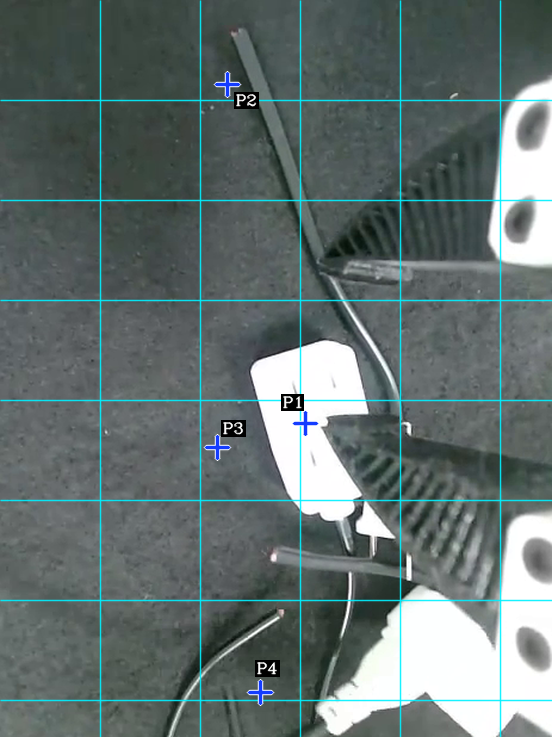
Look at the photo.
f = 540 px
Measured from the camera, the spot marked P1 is 0.159 m away.
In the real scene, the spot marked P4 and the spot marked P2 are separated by 0.202 m, point to point.
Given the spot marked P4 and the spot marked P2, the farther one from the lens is the spot marked P4.
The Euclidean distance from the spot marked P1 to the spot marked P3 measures 0.033 m.
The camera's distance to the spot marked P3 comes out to 0.175 m.
